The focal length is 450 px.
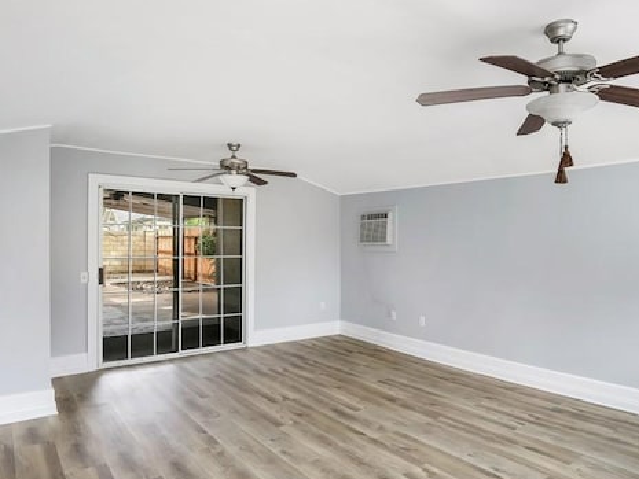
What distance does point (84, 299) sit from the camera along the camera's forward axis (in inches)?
194

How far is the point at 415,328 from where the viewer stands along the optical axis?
5.56 m

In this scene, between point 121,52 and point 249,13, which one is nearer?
point 249,13

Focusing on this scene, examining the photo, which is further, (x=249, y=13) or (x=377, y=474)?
(x=377, y=474)

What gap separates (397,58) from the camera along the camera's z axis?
251 cm

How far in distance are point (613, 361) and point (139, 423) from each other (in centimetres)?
396

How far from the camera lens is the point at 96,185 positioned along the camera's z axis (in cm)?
499

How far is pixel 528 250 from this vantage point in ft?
14.4

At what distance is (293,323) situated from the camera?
639 centimetres

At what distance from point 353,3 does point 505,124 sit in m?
2.05

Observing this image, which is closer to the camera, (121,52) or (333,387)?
(121,52)

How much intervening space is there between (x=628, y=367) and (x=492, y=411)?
1.21 meters

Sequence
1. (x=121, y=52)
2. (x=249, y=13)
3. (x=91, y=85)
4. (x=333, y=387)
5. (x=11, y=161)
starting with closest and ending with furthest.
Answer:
(x=249, y=13) → (x=121, y=52) → (x=91, y=85) → (x=11, y=161) → (x=333, y=387)

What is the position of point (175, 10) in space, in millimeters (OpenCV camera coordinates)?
(-636, -1017, 2019)

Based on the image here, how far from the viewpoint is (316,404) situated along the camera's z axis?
12.8 ft

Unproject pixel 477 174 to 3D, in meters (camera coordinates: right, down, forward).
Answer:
(1.71, -0.70, 4.73)

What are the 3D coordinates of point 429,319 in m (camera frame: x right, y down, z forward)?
(1.35, 0.98, 5.39)

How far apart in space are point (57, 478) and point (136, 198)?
3287 millimetres

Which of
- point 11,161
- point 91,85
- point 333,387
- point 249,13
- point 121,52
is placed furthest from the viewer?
point 333,387

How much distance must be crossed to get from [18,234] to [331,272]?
4.06 metres

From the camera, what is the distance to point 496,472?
106 inches

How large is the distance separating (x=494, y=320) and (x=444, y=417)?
5.00 ft

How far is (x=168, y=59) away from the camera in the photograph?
2.58m
